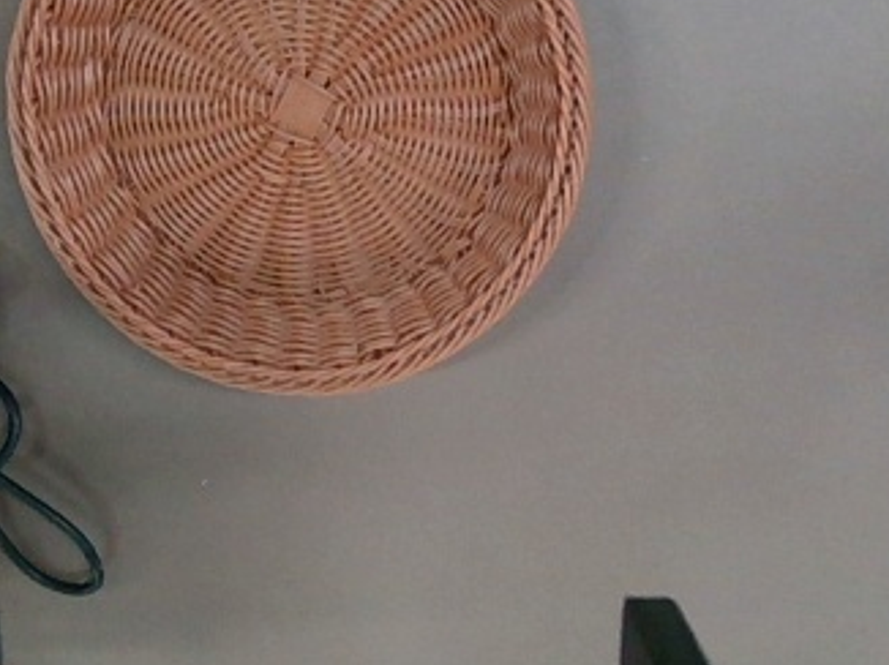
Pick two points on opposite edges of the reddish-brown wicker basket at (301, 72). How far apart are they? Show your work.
Physical size ≈ 28.9 cm
Edge pixels: (9, 100), (587, 100)
Apparent size = 587 - 9 = 578 px
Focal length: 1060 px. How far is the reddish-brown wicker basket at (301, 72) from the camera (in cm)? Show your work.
Depth = focal length · physical size / apparent size = 1060 · 28.9 / 578 = 53.0 cm
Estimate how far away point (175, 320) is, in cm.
56.9
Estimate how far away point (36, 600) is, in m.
0.66
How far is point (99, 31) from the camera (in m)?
0.56
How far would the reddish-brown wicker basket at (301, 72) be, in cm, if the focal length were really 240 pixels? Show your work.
Depth = focal length · physical size / apparent size = 240 · 28.9 / 578 = 12.0 cm
